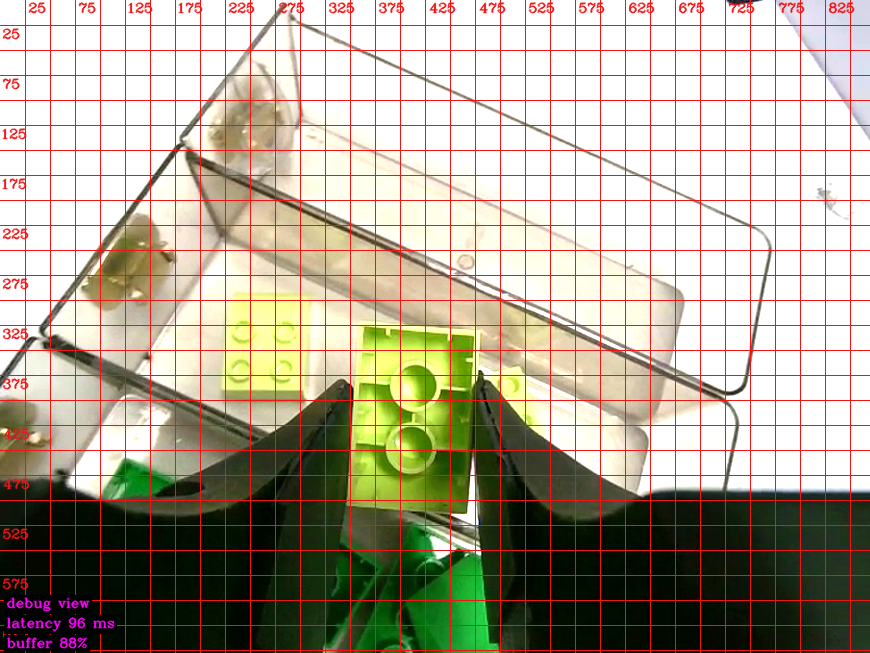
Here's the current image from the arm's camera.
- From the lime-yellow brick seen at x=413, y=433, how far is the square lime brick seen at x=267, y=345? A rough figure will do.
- 4 inches
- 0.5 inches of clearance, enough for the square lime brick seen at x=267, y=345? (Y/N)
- N
